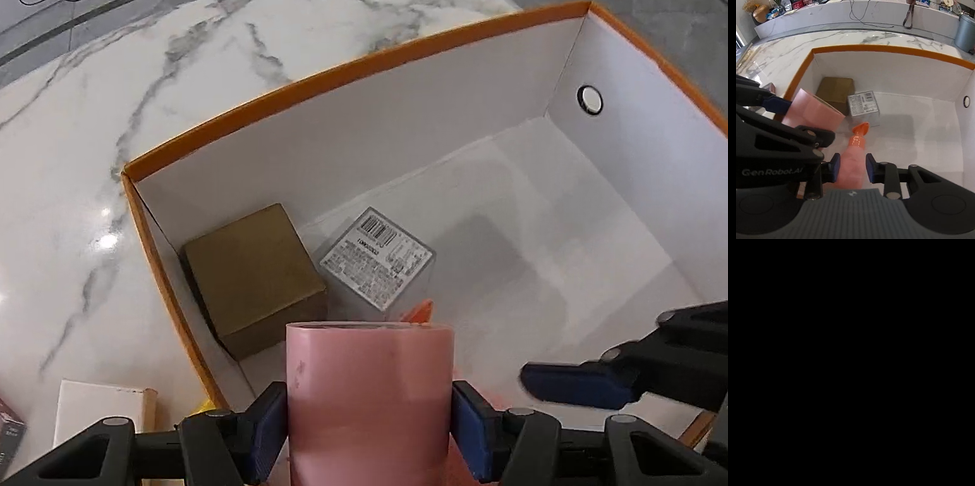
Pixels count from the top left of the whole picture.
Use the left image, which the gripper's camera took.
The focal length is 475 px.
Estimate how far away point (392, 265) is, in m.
0.232
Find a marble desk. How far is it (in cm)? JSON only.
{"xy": [24, 162], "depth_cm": 31.6}
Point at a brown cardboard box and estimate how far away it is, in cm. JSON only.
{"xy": [255, 278], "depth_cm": 22.7}
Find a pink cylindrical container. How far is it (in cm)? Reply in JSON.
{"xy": [368, 416], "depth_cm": 12.2}
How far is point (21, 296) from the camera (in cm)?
26.7
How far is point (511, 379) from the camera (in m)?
0.258
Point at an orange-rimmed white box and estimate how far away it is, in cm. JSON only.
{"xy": [681, 237], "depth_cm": 27.5}
